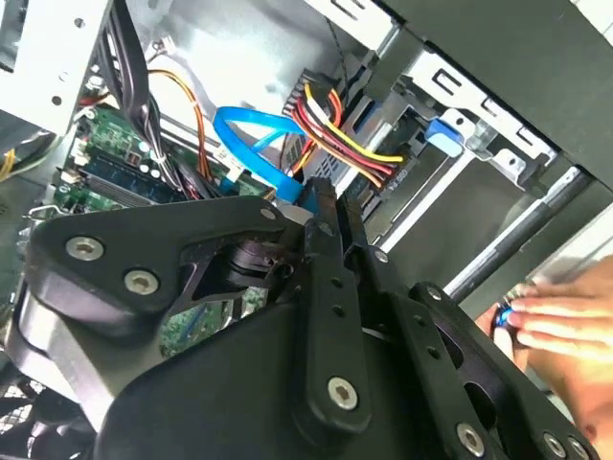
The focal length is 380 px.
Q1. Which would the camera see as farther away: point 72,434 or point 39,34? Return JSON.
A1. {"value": "point 72,434"}

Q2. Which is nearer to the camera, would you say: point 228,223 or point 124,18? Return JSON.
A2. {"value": "point 228,223"}

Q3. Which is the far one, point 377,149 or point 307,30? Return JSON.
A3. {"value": "point 307,30"}

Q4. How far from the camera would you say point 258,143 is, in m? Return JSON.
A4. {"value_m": 0.266}

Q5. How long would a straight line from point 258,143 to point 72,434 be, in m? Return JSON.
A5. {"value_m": 0.285}

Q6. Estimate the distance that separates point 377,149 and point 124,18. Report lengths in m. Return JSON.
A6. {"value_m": 0.123}

